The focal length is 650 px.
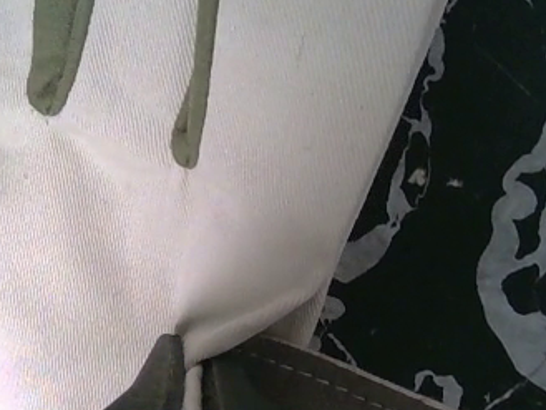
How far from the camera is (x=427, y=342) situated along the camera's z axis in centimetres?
14.1

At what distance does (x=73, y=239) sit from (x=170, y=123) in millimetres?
35

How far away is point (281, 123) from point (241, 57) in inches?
0.59

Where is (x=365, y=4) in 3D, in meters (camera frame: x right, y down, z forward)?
(0.017, -0.037, 0.126)

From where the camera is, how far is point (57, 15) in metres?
0.136

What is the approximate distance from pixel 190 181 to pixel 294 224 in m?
0.024

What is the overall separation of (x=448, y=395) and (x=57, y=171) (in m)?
0.099

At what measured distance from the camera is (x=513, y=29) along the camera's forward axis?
0.429 feet

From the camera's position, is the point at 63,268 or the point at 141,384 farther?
the point at 63,268

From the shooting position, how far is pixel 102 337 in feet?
0.483

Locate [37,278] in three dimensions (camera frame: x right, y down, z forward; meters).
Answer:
(-0.055, 0.017, 0.147)

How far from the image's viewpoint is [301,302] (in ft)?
0.437

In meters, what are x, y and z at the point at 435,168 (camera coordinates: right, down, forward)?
(0.033, -0.007, 0.137)

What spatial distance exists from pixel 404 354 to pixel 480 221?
3.3 centimetres

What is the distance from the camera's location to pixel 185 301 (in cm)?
13.9

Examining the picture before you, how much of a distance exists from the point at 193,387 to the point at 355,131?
0.059m

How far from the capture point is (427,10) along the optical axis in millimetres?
129

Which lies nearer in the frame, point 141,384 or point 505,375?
point 141,384

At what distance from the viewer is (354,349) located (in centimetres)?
14.5

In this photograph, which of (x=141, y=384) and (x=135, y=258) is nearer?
(x=141, y=384)

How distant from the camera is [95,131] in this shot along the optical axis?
139mm
